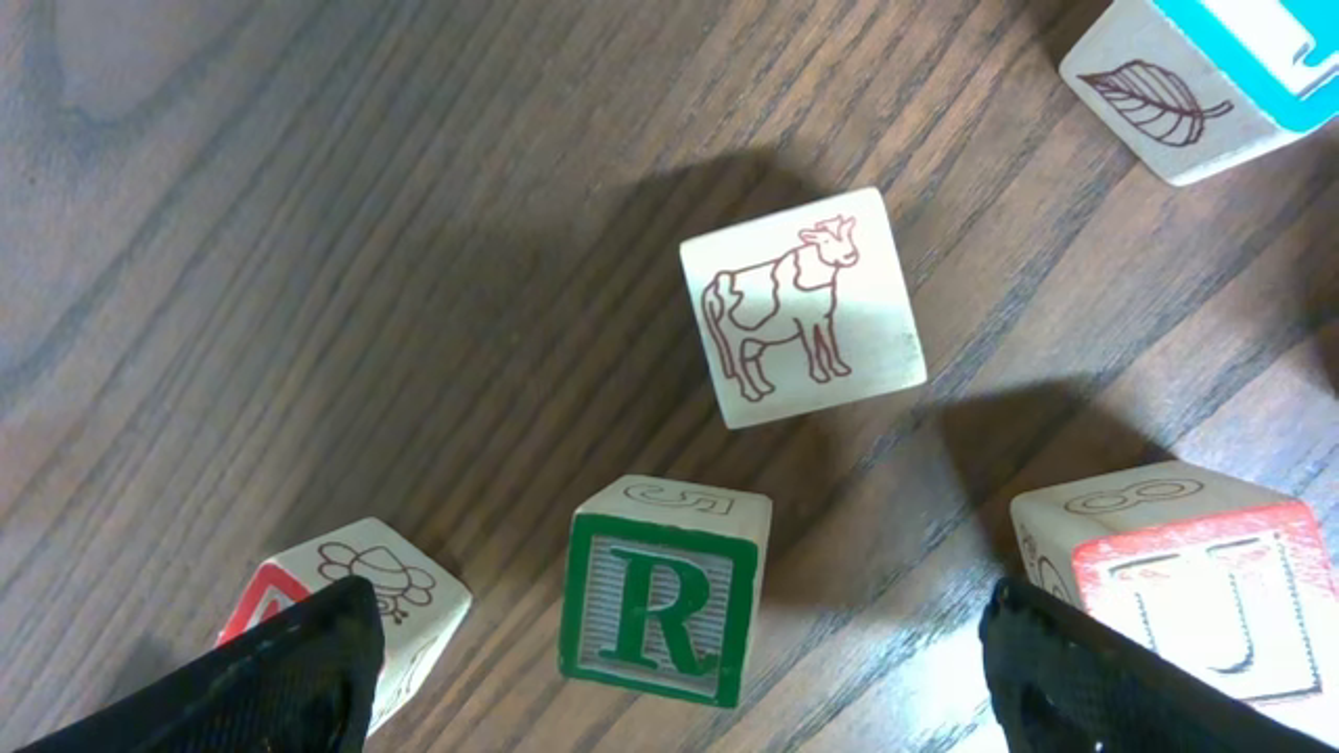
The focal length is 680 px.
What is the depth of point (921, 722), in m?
0.127
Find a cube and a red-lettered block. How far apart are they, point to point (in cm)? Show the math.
Cube: pixel (666, 555), depth ≈ 10.4 cm
Red-lettered block: pixel (1178, 551), depth ≈ 9.0 cm
Gap in the image plane ≈ 6.9 cm
Depth gap = 10.4 - 9.0 = 1.4 cm
Distance = √(gap in the image plane² + depth gap²) = √(6.9² + 1.4²) = 7.0 cm
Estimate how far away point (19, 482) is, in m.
0.168
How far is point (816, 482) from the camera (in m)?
0.129
